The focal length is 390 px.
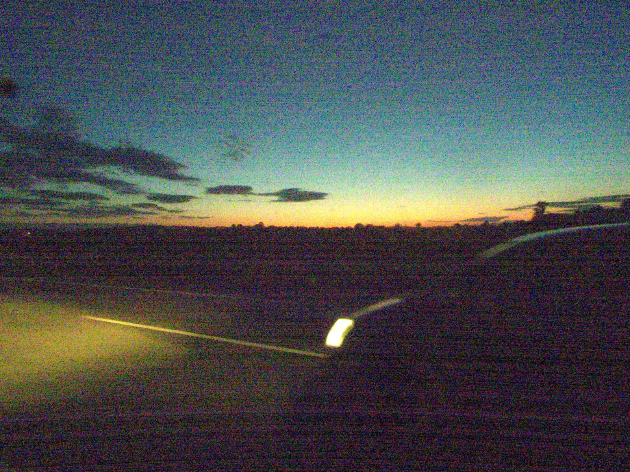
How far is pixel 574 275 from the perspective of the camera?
253 centimetres

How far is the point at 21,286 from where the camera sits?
44.6 ft

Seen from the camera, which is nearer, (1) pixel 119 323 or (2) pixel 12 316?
(1) pixel 119 323

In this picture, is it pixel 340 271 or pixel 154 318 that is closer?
pixel 154 318

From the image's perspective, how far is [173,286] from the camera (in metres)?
13.5

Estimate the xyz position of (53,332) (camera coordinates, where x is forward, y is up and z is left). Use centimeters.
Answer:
(655, -162, 459)

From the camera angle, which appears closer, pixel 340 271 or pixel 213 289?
pixel 213 289

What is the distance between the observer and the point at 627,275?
2.41m

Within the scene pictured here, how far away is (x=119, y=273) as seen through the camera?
62.8ft

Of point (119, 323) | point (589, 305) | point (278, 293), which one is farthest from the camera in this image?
point (278, 293)

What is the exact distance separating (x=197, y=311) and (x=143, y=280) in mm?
8417

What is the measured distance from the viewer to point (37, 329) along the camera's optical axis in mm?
6699

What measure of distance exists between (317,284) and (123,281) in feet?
26.3

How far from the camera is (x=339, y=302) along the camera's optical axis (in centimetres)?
996

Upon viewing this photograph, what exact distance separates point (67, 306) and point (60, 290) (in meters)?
4.12

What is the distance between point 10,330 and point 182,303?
12.1 feet

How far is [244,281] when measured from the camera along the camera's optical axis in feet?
50.8

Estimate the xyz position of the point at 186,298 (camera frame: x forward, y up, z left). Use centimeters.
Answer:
(1065, -169, 361)

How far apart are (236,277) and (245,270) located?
634 millimetres

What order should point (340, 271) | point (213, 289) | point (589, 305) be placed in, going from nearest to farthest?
point (589, 305) < point (213, 289) < point (340, 271)

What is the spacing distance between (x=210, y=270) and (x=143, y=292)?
5.33 meters

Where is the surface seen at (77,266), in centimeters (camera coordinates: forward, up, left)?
(2301, -178, 1453)

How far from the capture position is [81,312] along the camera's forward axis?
8.55 metres
